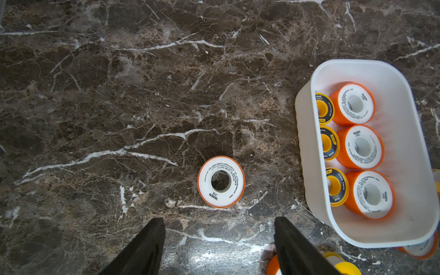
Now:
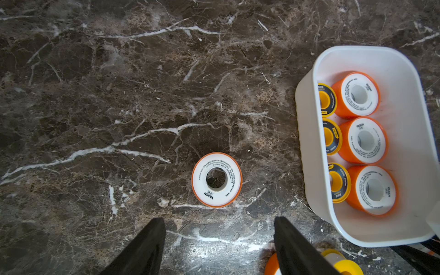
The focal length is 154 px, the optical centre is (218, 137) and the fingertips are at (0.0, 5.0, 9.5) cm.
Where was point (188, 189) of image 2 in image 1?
[194, 190]
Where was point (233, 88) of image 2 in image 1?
[237, 97]
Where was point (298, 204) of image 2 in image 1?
[299, 208]
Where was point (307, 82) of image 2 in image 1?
[305, 91]
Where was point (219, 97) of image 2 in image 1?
[223, 105]
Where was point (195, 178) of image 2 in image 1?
[200, 180]
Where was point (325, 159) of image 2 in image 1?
[323, 163]
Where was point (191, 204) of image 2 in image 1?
[196, 205]
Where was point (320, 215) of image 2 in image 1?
[320, 218]
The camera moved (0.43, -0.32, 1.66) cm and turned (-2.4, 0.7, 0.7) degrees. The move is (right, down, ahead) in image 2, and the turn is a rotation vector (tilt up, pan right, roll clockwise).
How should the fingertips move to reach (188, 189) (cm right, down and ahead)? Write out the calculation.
In image 1: (194, 190)
Lens distortion: small
With the camera's turn undone = (194, 190) rotated by (2.4, -0.7, -0.7) degrees = (193, 183)
Shift in y = 183 - 189 = -6 px, too small to triangulate
Depth ≈ 23.5 cm
Right of the camera ≈ -4.5 cm
Down from the camera ≈ 7.4 cm
From the fingertips = (right, down, depth) - fingertips = (-4.5, 7.4, 23.5) - (0.0, 5.0, 9.5) = (-4.5, 2.4, 14.0) cm
Would closing now pinch that exact spot? no
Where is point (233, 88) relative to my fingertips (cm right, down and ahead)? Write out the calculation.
In image 1: (237, 97)
Lens distortion: small
With the camera's turn undone = (237, 97) rotated by (2.4, -0.7, -0.7) degrees = (235, 90)
Shift in x = 235 - 233 = 2 px, too small to triangulate
Depth ≈ 26.2 cm
Right of the camera ≈ 2.6 cm
Down from the camera ≈ -7.7 cm
From the fingertips = (right, down, depth) - fingertips = (2.6, -7.7, 26.2) - (0.0, 5.0, 9.5) = (2.6, -12.7, 16.7) cm
Would closing now pinch that exact spot? no
